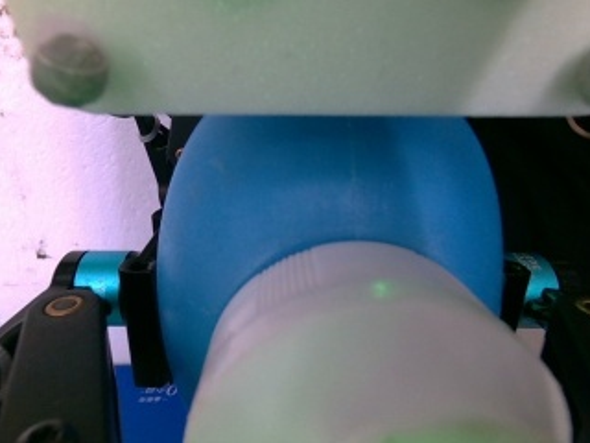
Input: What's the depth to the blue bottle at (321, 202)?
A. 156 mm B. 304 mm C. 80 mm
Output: C.
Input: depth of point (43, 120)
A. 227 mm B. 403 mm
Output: A.
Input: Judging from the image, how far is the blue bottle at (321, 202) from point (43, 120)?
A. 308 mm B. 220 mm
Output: B.
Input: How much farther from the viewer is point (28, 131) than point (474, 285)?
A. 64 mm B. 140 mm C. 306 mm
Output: B.
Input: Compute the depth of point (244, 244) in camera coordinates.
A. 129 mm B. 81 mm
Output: B.
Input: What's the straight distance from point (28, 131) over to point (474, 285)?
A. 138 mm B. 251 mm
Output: B.
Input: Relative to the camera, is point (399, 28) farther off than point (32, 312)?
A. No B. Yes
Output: A.
